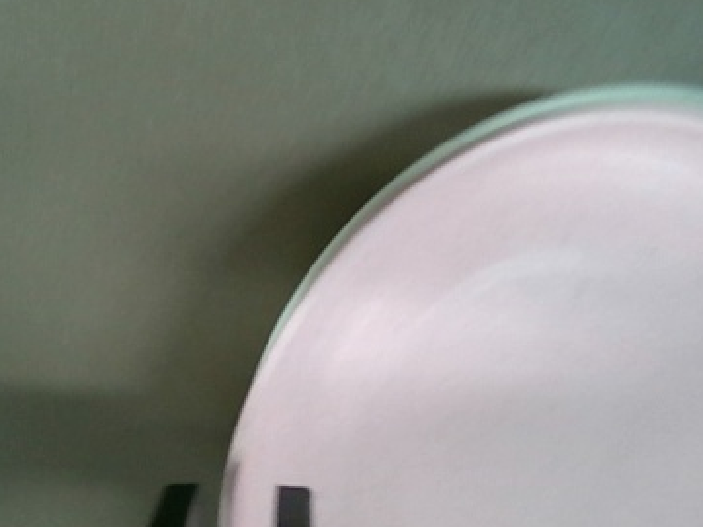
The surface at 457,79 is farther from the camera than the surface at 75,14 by 2.8 cm.
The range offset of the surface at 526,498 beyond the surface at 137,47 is 4.6 cm.
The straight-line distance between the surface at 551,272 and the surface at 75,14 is 13.8 cm.
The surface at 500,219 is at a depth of 19.7 cm.
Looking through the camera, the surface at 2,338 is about 18.7 cm away.
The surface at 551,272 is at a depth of 20.9 cm.
